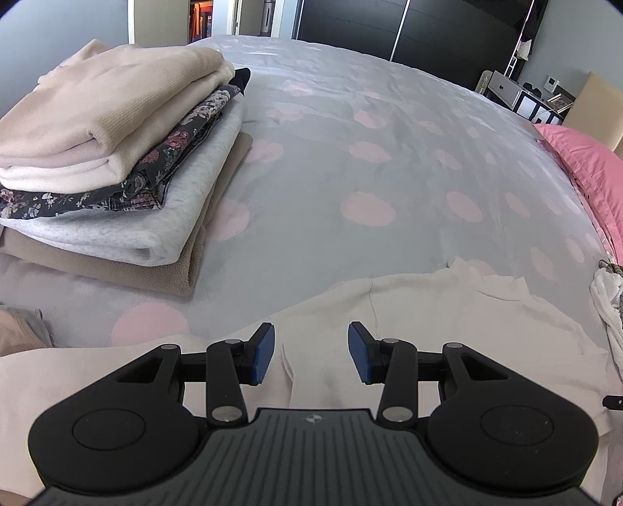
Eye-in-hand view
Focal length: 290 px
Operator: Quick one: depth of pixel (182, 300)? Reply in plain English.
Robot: Pixel (182, 300) lies at roughly 24.1 cm from the camera.
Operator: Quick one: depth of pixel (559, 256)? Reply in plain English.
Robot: Pixel (559, 256) lies at roughly 40.9 cm from the camera.
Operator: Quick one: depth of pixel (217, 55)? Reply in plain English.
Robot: Pixel (217, 55) lies at roughly 27.5 cm from the camera.
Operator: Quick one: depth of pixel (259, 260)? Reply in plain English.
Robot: Pixel (259, 260) lies at roughly 28.4 cm from the camera.
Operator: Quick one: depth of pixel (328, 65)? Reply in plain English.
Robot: Pixel (328, 65) lies at roughly 77.7 cm from the camera.
